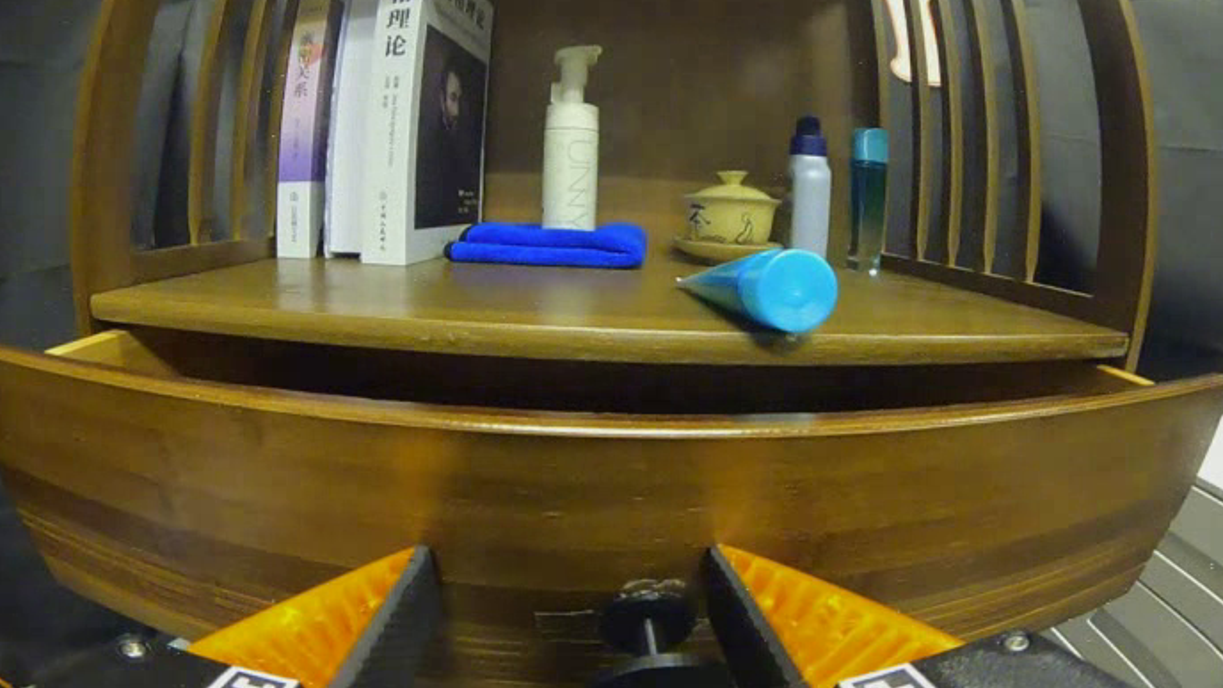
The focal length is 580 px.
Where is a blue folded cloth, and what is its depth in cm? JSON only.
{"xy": [548, 246], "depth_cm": 40.0}
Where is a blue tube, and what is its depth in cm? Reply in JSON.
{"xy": [767, 287], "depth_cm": 19.6}
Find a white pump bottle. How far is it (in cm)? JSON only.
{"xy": [573, 141], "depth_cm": 44.9}
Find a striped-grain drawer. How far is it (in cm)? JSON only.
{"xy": [557, 484], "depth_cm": 13.1}
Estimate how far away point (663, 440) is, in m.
0.128
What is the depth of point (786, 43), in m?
0.510
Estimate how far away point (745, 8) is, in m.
0.505
